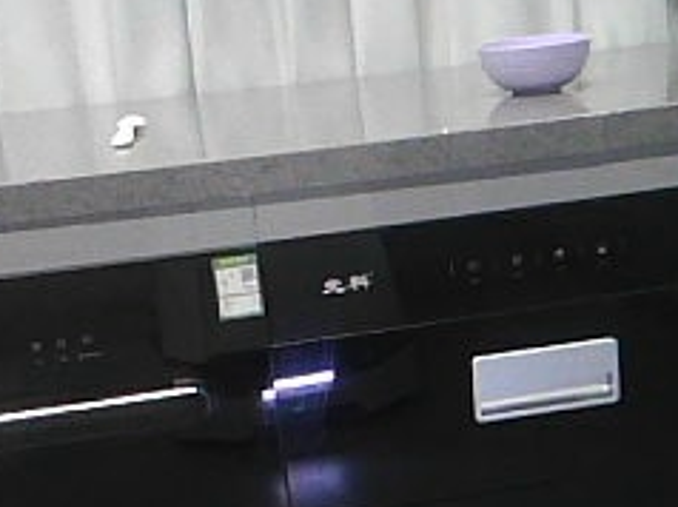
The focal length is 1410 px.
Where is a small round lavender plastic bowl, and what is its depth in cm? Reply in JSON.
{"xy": [522, 61], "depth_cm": 157.7}
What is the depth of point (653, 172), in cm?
147.3
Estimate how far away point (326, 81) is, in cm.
194.3
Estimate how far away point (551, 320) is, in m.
1.501
